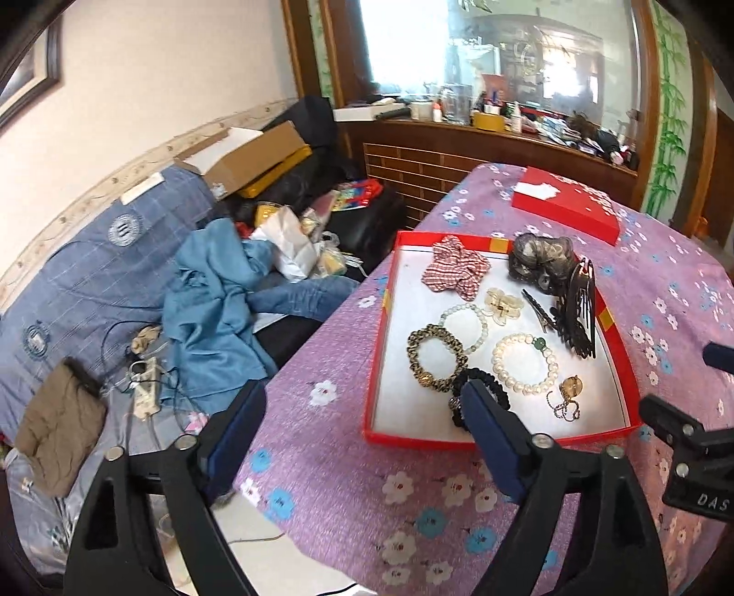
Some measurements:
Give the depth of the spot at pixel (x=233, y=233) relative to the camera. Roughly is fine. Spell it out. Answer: Seventy-nine centimetres
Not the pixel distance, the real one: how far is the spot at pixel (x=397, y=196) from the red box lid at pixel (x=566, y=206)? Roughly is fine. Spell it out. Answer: Seventy-six centimetres
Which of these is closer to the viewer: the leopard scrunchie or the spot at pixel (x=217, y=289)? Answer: The leopard scrunchie
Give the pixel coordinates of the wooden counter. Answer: (x=482, y=146)
